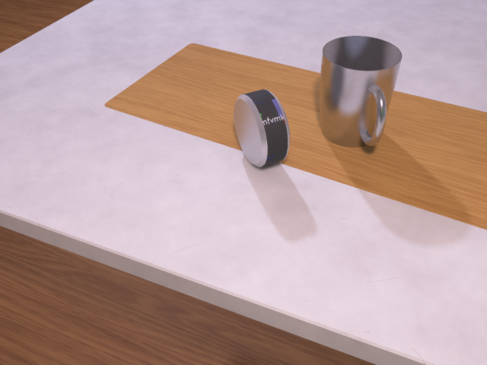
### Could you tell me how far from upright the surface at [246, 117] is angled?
about 0°

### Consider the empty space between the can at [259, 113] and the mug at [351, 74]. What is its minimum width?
about 6.6 cm

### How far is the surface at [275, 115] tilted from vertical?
about 50°

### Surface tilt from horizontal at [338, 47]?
about 90°

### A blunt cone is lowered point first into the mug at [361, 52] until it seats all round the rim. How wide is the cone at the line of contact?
about 8.6 cm

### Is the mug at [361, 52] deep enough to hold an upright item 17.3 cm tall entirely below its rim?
nope

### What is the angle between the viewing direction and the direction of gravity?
about 49°

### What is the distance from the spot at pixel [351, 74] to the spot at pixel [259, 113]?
about 11.0 cm

